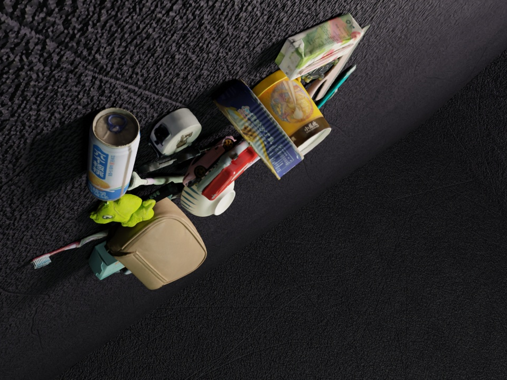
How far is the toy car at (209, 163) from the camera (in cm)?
84.4
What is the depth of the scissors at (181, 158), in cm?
73.3
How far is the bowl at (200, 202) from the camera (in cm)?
93.3
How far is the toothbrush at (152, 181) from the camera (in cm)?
79.8
